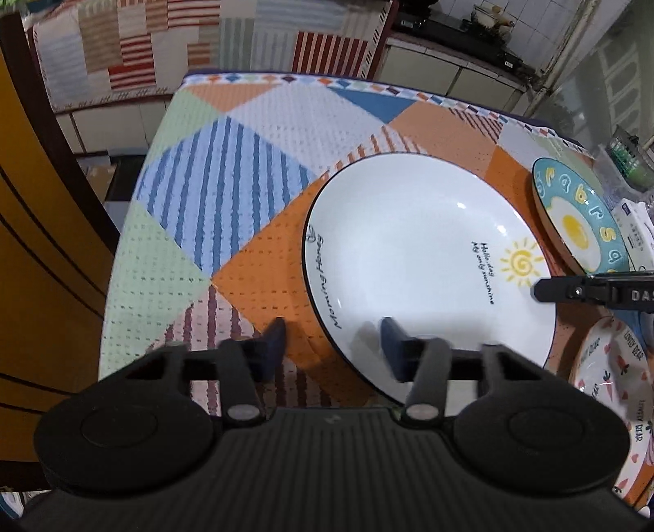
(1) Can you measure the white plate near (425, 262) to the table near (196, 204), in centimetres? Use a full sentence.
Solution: The direct distance between the white plate near (425, 262) and the table near (196, 204) works out to 17.4 cm.
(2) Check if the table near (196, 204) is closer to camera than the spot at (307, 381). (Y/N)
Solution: N.
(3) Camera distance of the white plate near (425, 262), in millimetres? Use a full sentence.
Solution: The white plate near (425, 262) is at a depth of 214 mm.
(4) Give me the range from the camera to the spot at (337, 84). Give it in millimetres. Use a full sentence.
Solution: The distance from the camera to the spot at (337, 84) is 336 mm.
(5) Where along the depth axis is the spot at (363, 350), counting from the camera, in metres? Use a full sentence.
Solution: In this image, the depth of the spot at (363, 350) is roughly 0.160 m.
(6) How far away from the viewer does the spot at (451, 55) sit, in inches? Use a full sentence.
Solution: The range from the camera to the spot at (451, 55) is 37.6 in.
